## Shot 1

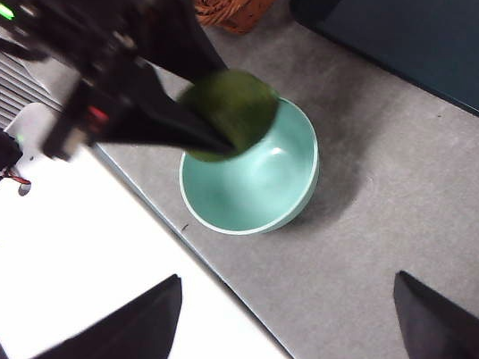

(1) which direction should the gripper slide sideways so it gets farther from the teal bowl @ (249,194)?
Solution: Right
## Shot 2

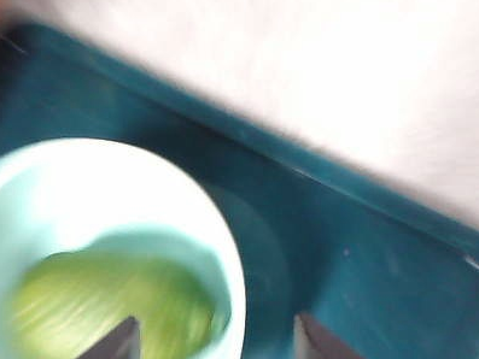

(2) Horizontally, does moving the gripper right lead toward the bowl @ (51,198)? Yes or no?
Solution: No
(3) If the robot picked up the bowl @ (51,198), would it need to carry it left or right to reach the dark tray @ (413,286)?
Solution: Right
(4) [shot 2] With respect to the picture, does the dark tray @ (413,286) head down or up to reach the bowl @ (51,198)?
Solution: Up
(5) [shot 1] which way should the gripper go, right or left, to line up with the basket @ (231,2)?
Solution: Left
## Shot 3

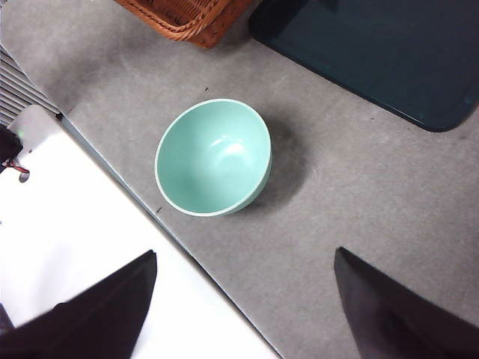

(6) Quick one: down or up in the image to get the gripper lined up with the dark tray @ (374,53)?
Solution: Up
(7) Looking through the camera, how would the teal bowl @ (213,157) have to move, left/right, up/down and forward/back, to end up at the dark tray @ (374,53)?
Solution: 170 mm to the right, 107 mm up, 25 mm back
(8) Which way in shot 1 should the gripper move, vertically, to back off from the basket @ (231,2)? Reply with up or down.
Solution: Down
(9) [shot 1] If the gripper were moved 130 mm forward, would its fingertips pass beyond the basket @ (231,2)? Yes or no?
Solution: No
